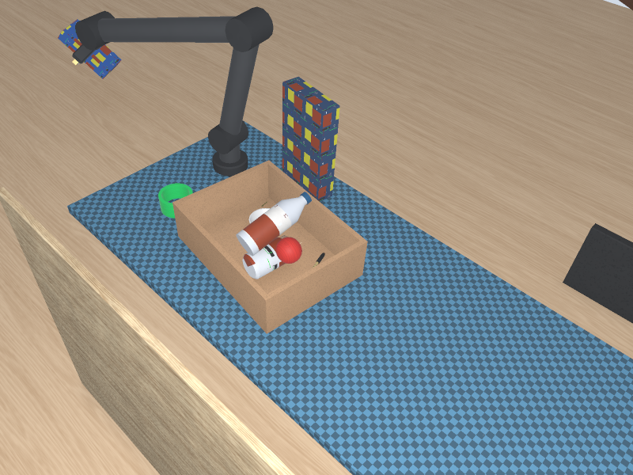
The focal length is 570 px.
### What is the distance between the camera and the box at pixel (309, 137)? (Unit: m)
~1.53 metres.

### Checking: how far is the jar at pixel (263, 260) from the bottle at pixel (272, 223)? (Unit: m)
~0.10 metres.

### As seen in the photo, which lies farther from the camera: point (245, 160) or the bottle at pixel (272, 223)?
Point (245, 160).

